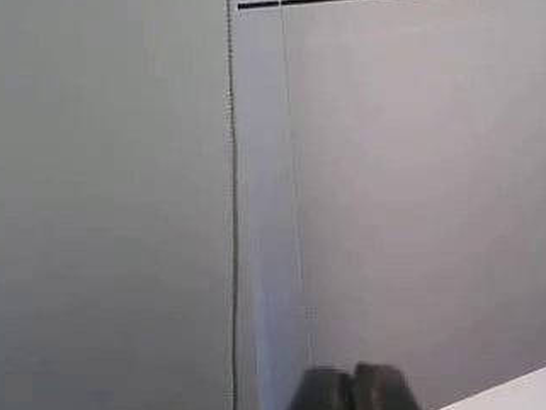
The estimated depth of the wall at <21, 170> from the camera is 35.6 in.
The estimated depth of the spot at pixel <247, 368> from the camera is 45.2 in.
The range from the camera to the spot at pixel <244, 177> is 41.2 in.
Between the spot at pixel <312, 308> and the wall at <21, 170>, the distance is 18.2 in.
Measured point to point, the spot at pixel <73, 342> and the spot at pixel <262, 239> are 10.2 in apart.
